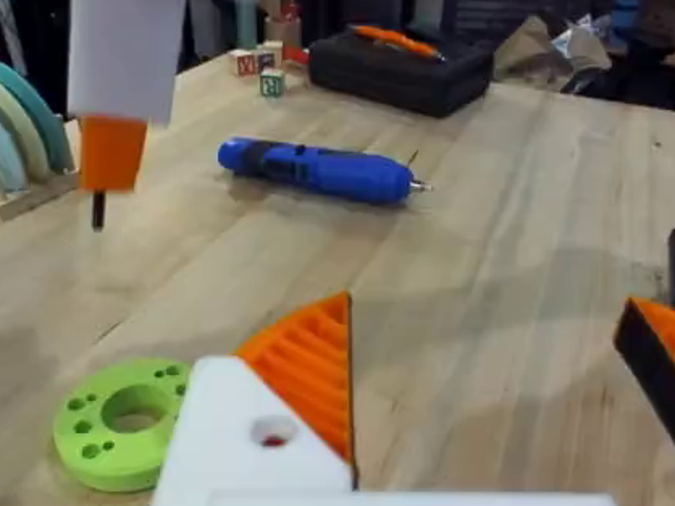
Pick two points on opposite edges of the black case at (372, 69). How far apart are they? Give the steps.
Actual size ≈ 26.8 cm
Edge pixels: (308, 62), (488, 82)
Size in the image = √((488 − 308)² + (82 − 62)²) = 181 px
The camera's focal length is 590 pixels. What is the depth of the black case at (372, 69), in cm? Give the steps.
Distance from the camera = focal length × actual size ÷ size in the image = 590 × 26.8 ÷ 181 = 87.4 cm
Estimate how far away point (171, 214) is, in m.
0.565
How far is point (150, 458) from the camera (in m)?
0.315
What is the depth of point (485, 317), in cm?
45.3
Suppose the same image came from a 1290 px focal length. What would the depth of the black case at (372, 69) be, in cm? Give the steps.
Distance from the camera = focal length × actual size ÷ size in the image = 1290 × 26.8 ÷ 181 = 191.0 cm
